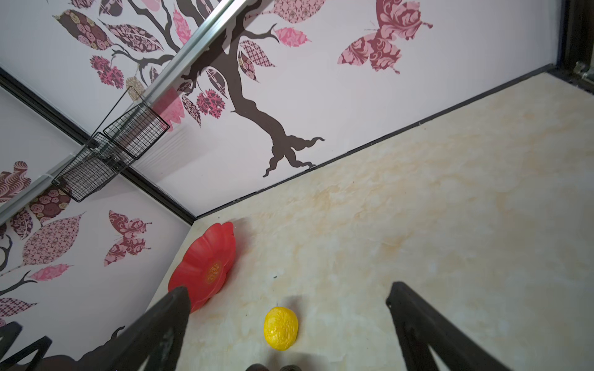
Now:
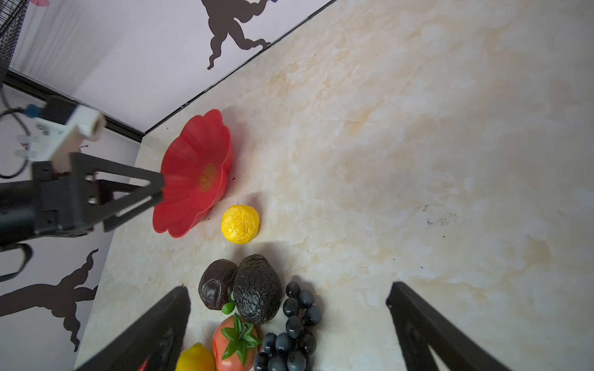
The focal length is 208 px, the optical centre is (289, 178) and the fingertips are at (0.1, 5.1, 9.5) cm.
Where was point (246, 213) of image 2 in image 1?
[288, 317]
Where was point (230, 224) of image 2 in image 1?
[273, 326]
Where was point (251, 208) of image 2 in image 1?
[292, 312]
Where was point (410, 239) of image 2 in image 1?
out of view
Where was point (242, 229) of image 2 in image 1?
[283, 334]
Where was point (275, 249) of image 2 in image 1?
[312, 364]
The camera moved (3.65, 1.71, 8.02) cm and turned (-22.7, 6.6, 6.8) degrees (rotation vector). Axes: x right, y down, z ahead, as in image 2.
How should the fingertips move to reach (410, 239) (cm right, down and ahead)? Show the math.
Same point in image 1: out of view, so can't triangulate
Estimated depth ≈ 21.8 cm
Right of the camera ≈ 12.7 cm
Down from the camera ≈ 5.9 cm
From the fingertips = (right, down, depth) − fingertips = (12.7, 5.9, 21.8) − (0.1, 5.1, 9.5) = (12.6, 0.8, 12.3) cm
Between the fingers? no
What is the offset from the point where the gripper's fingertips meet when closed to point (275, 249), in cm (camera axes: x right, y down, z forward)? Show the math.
Same point in image 1: (312, 364)
Lens distortion: small
With the camera's turn undone = (312, 364) rotated by (22.7, -6.6, -6.8) degrees = (298, 248)
Disparity in x = 298 − 275 = 23 px
Pixels from centre = 298 − 289 = 9 px
Depth = (focal length × move right − pixels from centre × move ahead) ÷ disparity = (208 × 3.65 − 9 × 8.02) ÷ 23 = (759.2 − 72.18) ÷ 23 = 687.02 ÷ 23 = 29.9 cm
Right of the camera ≈ -2.0 cm
Down from the camera ≈ 9.6 cm
From the fingertips = (right, down, depth) − fingertips = (-2.0, 9.6, 29.9) − (0.1, 5.1, 9.5) = (-2.1, 4.5, 20.4) cm
Between the fingers? no
